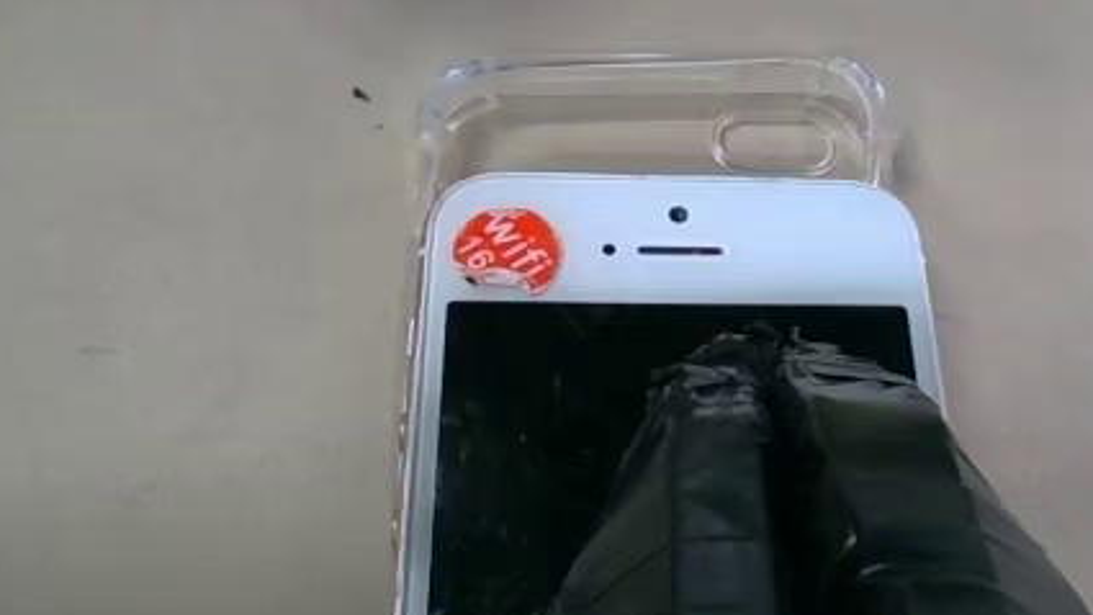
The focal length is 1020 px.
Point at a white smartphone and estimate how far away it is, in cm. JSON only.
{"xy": [572, 284], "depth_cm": 11.3}
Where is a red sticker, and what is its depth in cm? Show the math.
Position in the image: (507, 245)
Edges: (456, 241), (561, 255)
Apparent size = √((561 − 456)² + (255 − 241)²) = 106 px
Actual size ≈ 1.2 cm
Depth = focal length × actual size / apparent size = 1020 × 1.2 / 106 = 11.5 cm
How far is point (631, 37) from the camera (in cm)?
13.6
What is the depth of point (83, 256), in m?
0.119
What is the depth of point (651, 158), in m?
0.130
